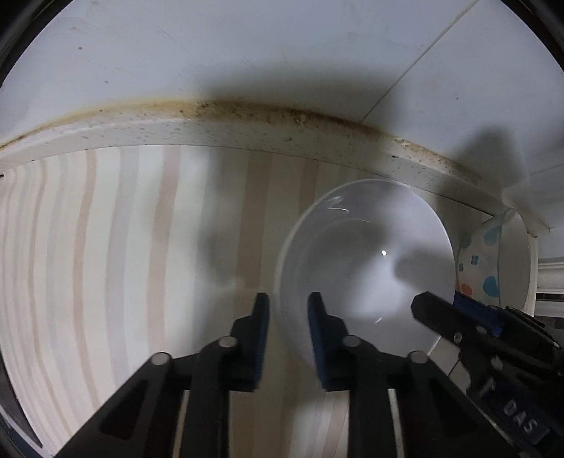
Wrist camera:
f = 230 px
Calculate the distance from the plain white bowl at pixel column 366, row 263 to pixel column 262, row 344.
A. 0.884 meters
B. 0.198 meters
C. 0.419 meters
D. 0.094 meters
D.
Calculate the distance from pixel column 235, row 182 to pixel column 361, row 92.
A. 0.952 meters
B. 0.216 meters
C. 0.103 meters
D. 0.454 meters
C.
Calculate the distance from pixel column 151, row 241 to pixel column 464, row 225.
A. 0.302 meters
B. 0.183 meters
A.
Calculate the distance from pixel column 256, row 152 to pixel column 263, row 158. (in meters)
0.007 meters
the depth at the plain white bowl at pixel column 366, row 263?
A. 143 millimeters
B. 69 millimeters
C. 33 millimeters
A.
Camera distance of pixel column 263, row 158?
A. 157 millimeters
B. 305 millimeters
A.
